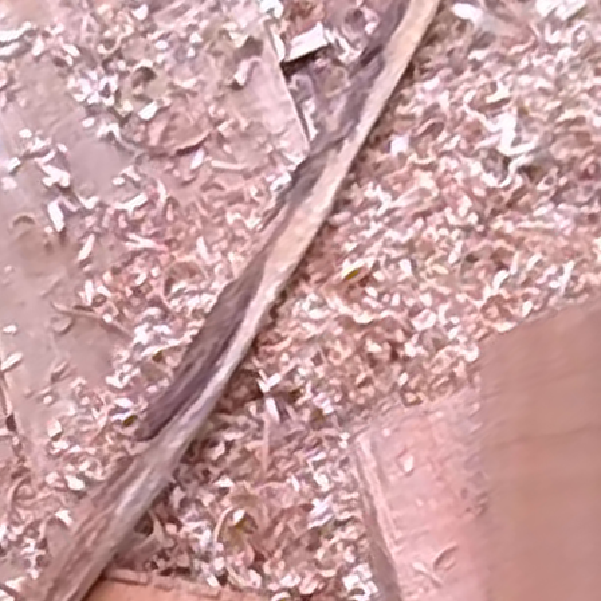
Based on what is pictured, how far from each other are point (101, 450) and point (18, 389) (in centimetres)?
4.9

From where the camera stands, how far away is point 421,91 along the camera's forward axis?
540 millimetres

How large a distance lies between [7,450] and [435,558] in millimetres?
253

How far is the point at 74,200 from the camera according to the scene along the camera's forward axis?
51.1cm

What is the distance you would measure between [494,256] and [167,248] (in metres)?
0.159

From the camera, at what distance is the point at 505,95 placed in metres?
0.541

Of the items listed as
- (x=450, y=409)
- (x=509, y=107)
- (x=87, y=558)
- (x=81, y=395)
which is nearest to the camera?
(x=450, y=409)

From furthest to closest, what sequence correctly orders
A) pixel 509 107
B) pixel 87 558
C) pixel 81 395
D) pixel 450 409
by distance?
1. pixel 509 107
2. pixel 81 395
3. pixel 87 558
4. pixel 450 409

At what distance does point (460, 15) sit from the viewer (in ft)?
1.808

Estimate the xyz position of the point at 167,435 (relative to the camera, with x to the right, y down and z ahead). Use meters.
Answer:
(-0.059, 0.060, 0.460)

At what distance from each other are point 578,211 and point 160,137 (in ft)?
0.686

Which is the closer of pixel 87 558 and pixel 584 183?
pixel 87 558

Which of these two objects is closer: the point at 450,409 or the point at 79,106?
the point at 450,409

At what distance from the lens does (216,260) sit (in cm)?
50.7

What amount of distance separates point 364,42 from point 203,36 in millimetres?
83

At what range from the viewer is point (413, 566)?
287 millimetres

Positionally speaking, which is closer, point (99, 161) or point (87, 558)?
point (87, 558)

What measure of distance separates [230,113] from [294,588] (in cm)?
23.6

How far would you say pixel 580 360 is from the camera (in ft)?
0.790

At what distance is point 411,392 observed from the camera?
19.33 inches

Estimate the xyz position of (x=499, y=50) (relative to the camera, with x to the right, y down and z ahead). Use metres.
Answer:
(0.102, -0.128, 0.550)

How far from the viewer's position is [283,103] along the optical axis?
0.535 meters

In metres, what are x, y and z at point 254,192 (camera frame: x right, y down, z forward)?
(-0.023, -0.053, 0.520)
